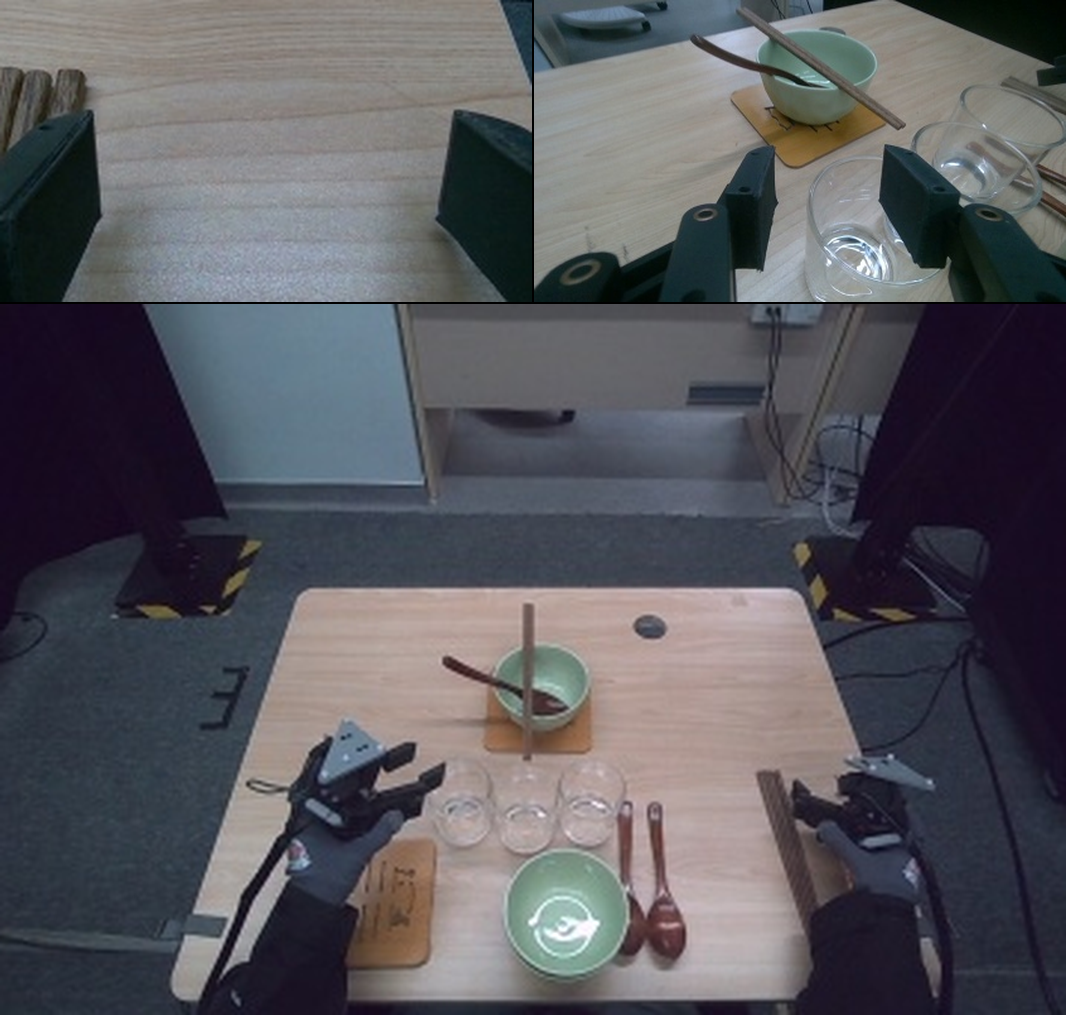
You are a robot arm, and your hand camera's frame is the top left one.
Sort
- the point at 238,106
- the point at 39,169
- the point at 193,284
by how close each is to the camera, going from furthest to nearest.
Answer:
the point at 238,106 > the point at 193,284 > the point at 39,169

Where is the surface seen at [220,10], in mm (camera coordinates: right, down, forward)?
(-14, -41, 139)

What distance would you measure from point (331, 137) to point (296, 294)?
39 millimetres

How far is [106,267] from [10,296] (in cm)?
4.3

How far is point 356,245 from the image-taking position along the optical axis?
0.363 ft

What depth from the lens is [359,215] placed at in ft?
0.373

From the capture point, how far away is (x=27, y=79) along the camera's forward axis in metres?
0.116

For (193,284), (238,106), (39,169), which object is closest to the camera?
(39,169)

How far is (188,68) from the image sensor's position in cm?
12.9

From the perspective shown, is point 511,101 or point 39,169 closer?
point 39,169

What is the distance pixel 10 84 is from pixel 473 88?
0.393 ft

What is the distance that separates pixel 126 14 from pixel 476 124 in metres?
0.098

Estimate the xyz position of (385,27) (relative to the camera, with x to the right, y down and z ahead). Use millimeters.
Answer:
(34, -36, 140)

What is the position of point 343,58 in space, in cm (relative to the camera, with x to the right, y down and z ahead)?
(2.1, -2.5, 13.4)

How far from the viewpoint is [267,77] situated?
12.9cm

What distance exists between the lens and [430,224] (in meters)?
0.114

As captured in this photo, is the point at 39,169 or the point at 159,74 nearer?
the point at 39,169

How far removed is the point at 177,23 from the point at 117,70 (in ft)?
0.074

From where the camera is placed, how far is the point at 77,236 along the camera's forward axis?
7.9 centimetres

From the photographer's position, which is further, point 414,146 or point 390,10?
point 390,10

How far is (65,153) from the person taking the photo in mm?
73

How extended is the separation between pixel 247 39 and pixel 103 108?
0.144 ft

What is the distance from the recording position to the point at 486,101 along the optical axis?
0.130 meters
